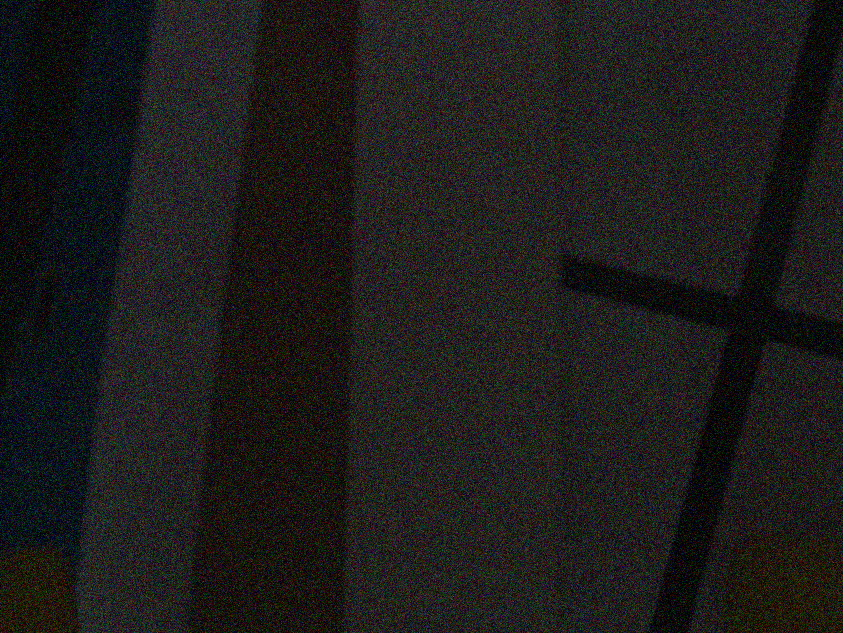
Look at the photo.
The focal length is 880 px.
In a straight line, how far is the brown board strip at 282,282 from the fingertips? 4.0cm
